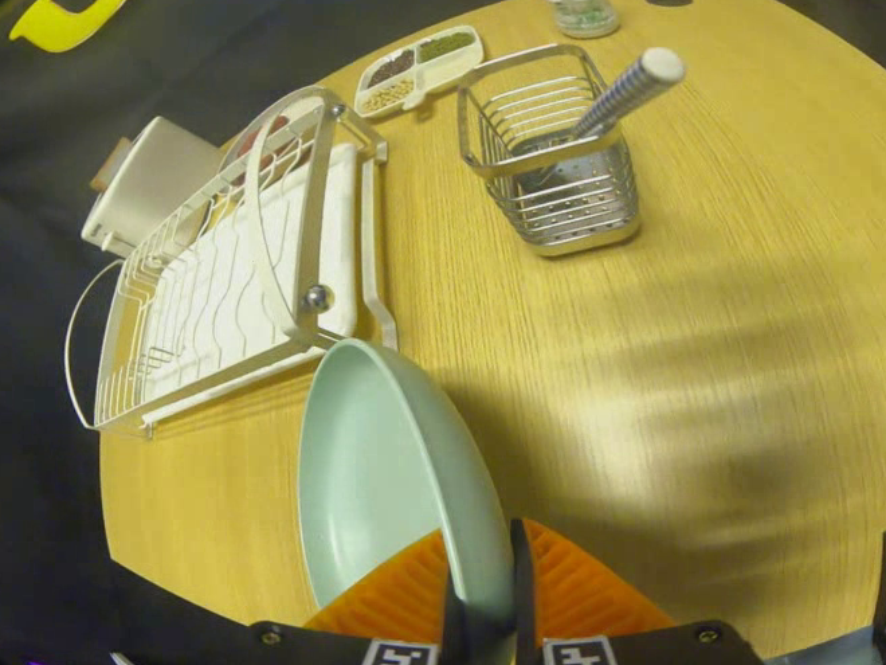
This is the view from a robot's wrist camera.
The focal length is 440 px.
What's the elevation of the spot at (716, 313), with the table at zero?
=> Its height is 0.0 in.
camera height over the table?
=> The camera is at 9.1 in.
